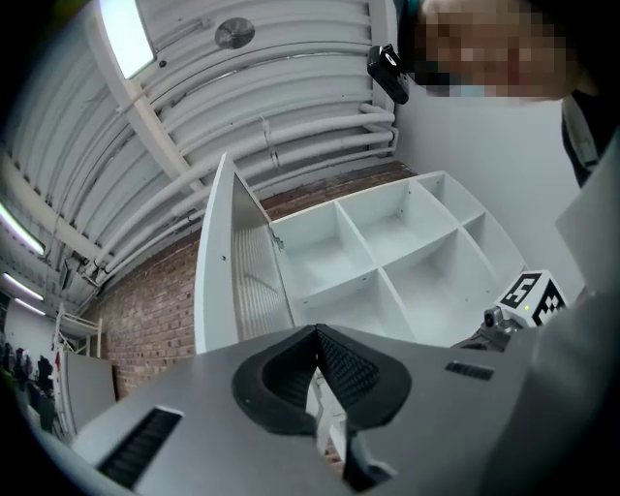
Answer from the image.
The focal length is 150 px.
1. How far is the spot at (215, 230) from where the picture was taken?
17.3 cm
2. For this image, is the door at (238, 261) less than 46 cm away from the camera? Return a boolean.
true
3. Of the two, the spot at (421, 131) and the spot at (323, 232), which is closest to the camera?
the spot at (323, 232)
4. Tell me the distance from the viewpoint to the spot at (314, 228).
65.6 cm
